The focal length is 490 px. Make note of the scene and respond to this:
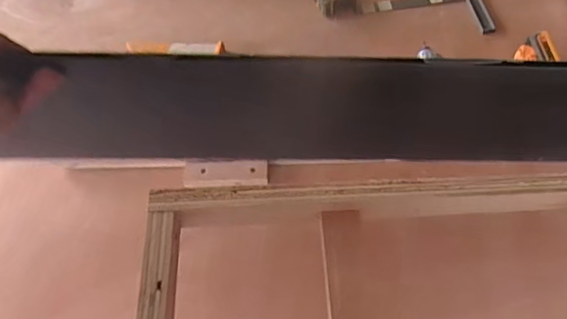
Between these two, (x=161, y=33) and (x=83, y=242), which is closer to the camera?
(x=83, y=242)

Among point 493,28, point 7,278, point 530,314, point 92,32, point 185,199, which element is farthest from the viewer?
point 92,32

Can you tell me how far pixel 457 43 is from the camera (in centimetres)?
88.2

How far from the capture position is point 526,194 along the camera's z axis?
38.8 centimetres

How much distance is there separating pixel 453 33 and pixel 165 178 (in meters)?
0.58

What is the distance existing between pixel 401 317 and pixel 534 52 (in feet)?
1.59

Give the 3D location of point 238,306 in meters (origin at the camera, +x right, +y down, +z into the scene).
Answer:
(-0.059, 0.203, 0.674)

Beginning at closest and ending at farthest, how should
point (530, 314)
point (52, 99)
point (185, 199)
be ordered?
point (185, 199), point (52, 99), point (530, 314)

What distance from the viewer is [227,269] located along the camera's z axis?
677mm

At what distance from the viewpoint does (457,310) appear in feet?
2.07

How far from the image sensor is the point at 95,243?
75.8 cm

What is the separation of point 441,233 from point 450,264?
4.5 cm

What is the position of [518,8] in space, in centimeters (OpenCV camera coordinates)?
(46.2, -29.8, 91.2)

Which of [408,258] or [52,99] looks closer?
[52,99]

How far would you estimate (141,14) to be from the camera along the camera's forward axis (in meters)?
1.00

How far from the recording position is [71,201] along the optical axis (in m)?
0.77

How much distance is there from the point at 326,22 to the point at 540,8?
42.0 cm

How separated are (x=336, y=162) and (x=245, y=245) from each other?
8.03 inches

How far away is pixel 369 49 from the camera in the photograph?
0.91m

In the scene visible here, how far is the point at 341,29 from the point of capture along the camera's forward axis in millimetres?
937

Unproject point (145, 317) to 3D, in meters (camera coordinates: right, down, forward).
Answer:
(-0.089, 0.105, 0.333)

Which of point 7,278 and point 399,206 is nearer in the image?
point 399,206

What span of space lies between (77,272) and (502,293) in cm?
60.3
